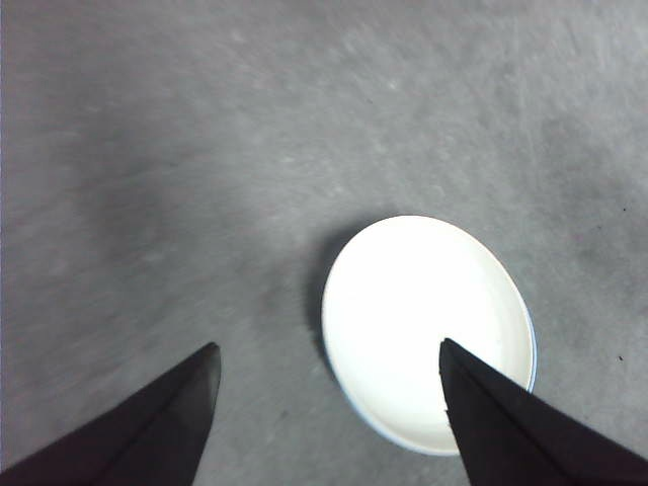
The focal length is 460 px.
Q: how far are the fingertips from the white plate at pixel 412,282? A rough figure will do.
0.32 meters

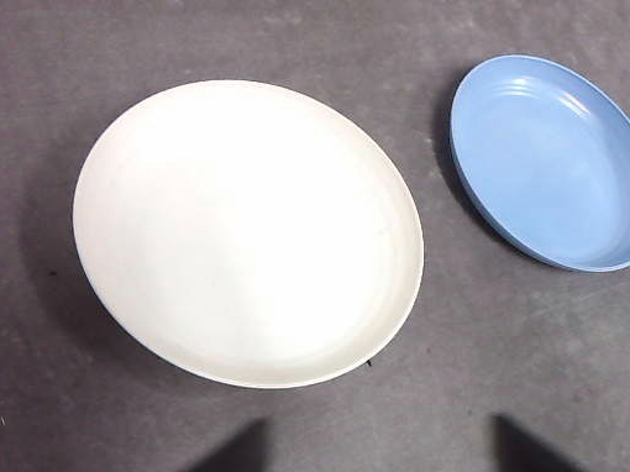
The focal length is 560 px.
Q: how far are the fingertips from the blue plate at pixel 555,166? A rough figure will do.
0.41 meters

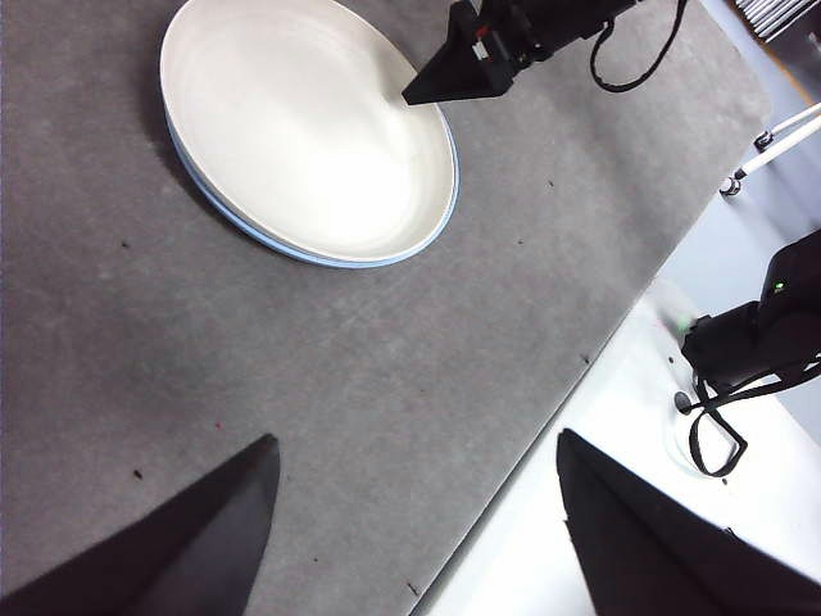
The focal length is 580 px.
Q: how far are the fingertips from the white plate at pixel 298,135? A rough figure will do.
0.32 meters

